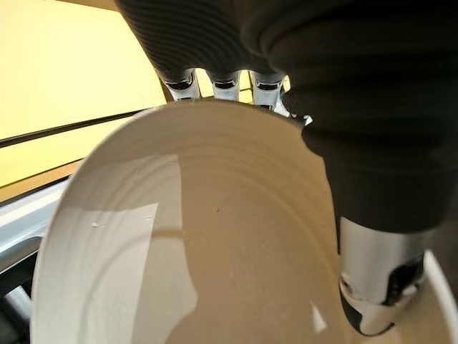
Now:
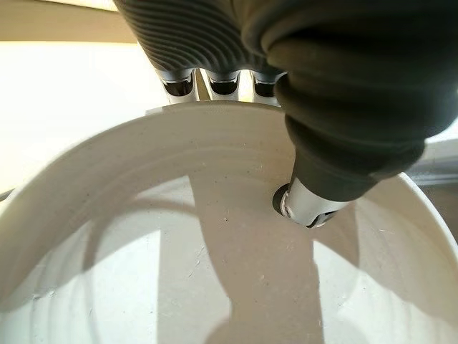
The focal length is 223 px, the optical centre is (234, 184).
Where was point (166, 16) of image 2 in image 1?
on the gripper
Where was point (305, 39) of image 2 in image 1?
on the gripper
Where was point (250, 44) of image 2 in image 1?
on the gripper
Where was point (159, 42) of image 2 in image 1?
on the gripper
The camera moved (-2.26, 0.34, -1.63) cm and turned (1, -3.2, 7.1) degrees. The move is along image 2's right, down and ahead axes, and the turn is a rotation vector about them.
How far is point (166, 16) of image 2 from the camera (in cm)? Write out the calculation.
In image 1: it moves with the camera, so can't triangulate
Depth by eye ≈ 6.6 cm
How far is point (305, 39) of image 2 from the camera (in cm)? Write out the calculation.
In image 1: it moves with the camera, so can't triangulate
Depth by eye ≈ 5.0 cm
